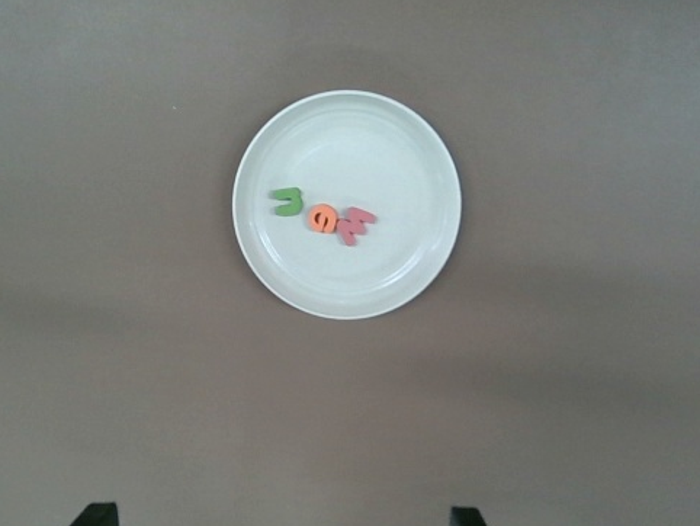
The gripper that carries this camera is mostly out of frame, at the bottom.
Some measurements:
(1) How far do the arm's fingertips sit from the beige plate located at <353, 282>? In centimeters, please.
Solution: about 37.9 centimeters
